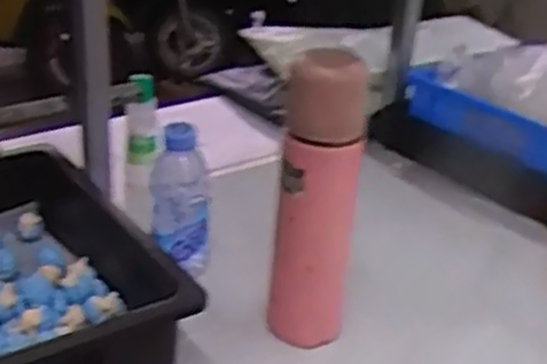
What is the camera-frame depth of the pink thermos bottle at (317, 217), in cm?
67.0
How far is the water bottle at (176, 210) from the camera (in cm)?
75.4
